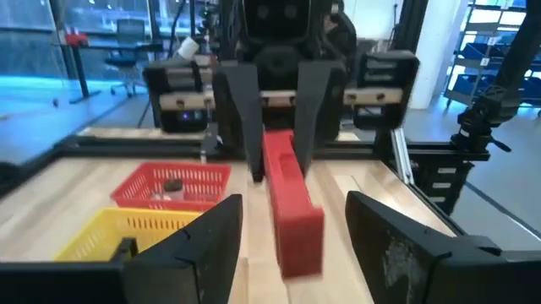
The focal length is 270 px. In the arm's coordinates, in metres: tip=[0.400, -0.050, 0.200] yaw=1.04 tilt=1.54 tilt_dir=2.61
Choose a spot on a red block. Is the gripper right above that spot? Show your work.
Red block: pixel (297, 218)
Spot straight below the gripper: (297, 202)
Offset right in the image ≈ -0.002 m
Offset up in the image ≈ -0.022 m
Image right, in the arm's axes = (cos(yaw), sin(yaw)) = (cos(1.04), sin(1.04)) = (0.506, 0.862)
Image up, in the arm's axes = (-sin(yaw), cos(yaw)) = (-0.862, 0.506)
Move = offset right · image right + offset up · image up = -0.002 · (0.506, 0.862) + (-0.022) · (-0.862, 0.506) = (0.018, -0.013) m
Goal = tip + move = (0.400, -0.050) + (0.018, -0.013) = (0.418, -0.063) m
Distance to move = √(0.018² + (-0.013)²) = 0.022 m
Lined up (within 0.02 m)? 0.022 ≥ 0.02, so no
